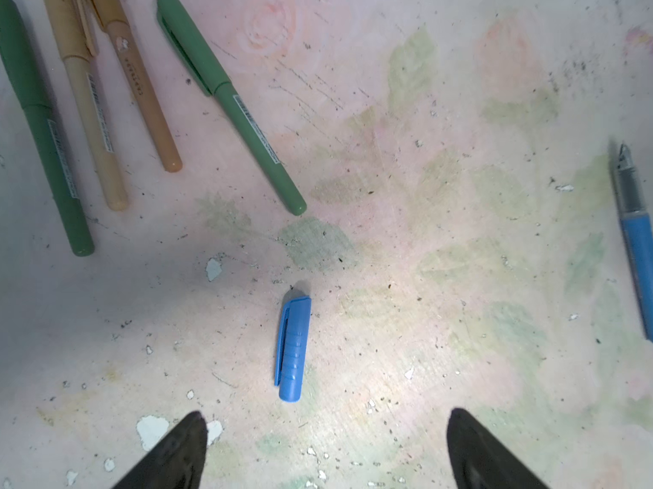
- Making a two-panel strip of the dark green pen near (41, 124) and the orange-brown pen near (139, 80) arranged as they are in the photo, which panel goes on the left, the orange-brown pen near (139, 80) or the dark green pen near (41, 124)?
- the dark green pen
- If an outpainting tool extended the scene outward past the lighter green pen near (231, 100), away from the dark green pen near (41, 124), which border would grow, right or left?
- right
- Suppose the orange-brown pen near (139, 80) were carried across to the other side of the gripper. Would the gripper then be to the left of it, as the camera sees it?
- yes
